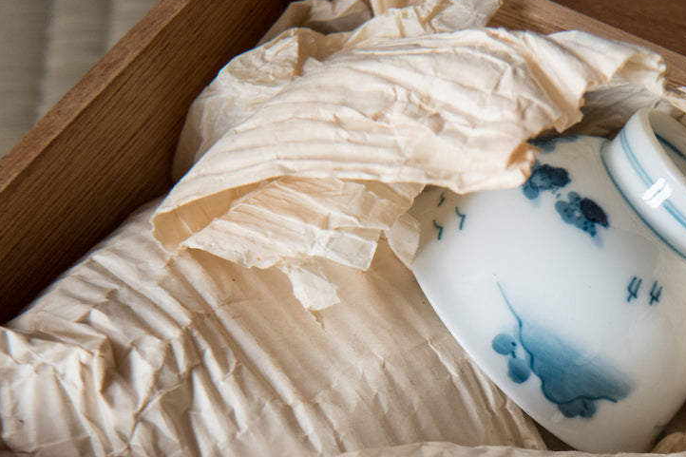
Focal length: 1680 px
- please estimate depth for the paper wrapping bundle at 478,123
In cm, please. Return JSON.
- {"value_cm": 32.6}
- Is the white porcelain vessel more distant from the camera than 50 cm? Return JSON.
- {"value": false}
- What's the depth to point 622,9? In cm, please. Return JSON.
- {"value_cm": 40.7}
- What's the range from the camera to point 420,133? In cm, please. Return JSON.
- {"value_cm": 32.7}
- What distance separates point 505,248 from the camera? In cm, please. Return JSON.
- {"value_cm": 33.4}
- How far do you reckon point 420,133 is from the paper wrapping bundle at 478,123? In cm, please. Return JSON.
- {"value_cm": 1.2}
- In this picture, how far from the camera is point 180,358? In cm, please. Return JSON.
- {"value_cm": 32.5}
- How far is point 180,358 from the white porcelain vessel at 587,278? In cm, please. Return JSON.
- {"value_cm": 8.1}
